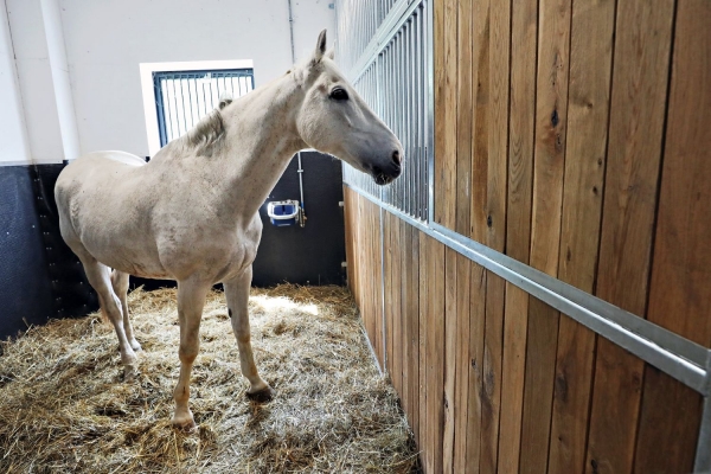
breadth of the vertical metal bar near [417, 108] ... 0.02 m
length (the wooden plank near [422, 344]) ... 1.18 m
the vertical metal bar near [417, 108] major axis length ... 1.00 m
